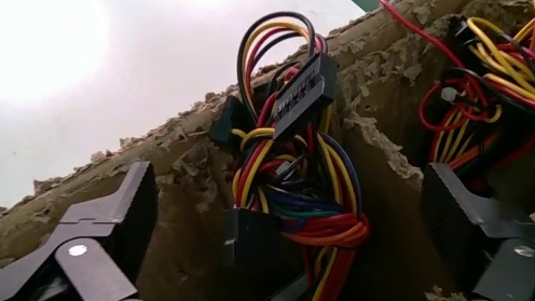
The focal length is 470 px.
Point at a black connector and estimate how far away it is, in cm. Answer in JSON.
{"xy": [306, 97], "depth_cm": 16.2}
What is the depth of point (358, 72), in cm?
19.3
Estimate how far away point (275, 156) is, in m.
0.173
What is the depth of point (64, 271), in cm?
9.8
